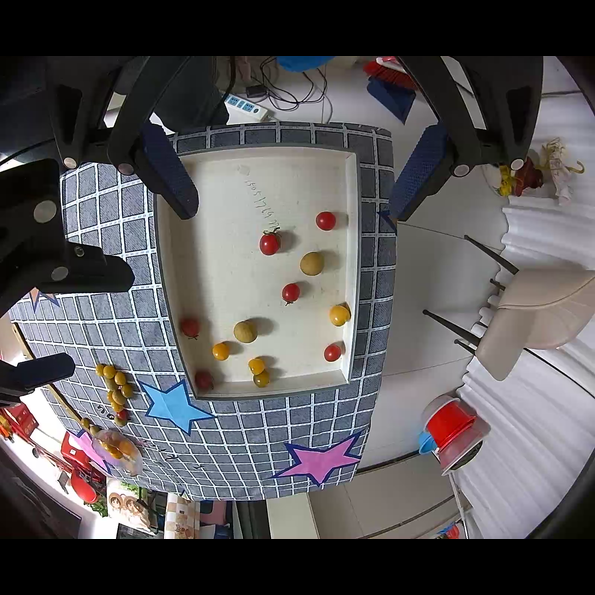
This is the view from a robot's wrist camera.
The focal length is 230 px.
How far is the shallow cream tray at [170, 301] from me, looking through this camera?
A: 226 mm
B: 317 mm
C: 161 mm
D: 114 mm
A
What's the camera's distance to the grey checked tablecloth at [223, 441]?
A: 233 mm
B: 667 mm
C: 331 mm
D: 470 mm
C
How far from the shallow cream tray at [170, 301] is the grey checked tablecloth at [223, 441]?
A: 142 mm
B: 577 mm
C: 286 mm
C
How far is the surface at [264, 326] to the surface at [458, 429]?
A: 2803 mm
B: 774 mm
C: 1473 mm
C
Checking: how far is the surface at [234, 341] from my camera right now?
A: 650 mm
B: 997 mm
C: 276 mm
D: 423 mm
C
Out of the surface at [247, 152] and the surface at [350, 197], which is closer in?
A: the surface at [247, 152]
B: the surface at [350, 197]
A
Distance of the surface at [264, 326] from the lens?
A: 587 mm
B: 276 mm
B
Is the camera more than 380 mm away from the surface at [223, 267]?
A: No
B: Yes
A
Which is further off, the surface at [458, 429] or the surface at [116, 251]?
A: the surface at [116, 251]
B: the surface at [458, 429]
B
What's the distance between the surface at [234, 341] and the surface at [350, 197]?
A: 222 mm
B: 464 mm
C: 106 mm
A
